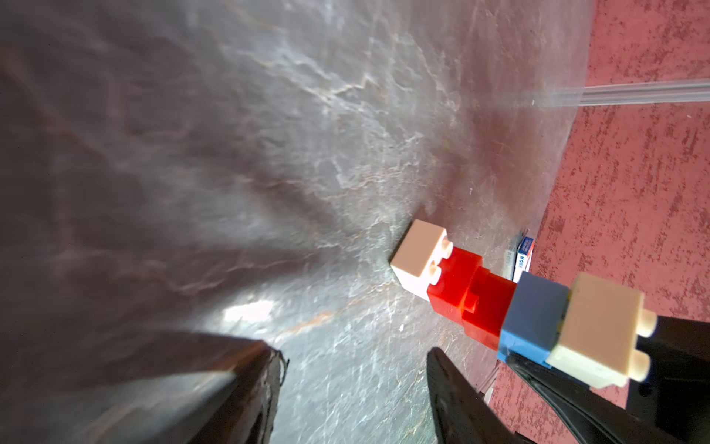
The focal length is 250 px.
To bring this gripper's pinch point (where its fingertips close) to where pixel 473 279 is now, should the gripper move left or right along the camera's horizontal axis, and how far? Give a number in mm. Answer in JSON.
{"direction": "right", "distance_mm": 68}

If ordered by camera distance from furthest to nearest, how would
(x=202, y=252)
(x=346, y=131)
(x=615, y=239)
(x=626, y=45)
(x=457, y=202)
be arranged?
(x=615, y=239) → (x=626, y=45) → (x=457, y=202) → (x=346, y=131) → (x=202, y=252)

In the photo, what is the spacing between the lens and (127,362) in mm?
63

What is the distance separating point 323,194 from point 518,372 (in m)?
0.139

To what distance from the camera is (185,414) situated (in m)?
0.077

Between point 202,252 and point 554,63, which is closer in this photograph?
point 202,252

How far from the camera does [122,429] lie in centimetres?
6.5

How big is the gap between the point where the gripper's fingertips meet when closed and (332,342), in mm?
29

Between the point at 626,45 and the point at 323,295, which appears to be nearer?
the point at 323,295

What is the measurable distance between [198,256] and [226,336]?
0.028 meters

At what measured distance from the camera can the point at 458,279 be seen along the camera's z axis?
0.140 metres

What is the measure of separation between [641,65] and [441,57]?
0.793 metres

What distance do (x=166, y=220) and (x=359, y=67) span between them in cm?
8.0

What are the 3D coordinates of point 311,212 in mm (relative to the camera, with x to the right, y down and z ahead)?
(-15, -3, 94)

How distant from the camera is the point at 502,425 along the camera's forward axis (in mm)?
61

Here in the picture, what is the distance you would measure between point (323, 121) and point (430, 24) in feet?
0.264

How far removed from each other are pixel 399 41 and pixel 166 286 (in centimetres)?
12.0

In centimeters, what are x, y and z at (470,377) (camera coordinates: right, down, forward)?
(20.4, 25.2, 43.0)

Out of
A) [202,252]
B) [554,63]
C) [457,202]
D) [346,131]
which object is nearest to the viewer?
[202,252]

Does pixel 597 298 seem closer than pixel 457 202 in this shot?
Yes

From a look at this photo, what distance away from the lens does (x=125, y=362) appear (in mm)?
62

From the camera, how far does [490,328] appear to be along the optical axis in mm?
133

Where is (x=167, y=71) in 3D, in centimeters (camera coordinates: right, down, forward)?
(-4.1, -3.1, 5.6)

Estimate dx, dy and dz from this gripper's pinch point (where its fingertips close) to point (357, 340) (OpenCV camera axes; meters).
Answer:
(0.003, 0.012, 0.043)

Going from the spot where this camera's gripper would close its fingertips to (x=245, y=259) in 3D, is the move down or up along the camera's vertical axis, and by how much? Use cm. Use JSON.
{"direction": "up", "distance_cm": 3.9}

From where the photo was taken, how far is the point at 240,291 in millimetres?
81

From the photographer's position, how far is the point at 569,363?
10.1cm
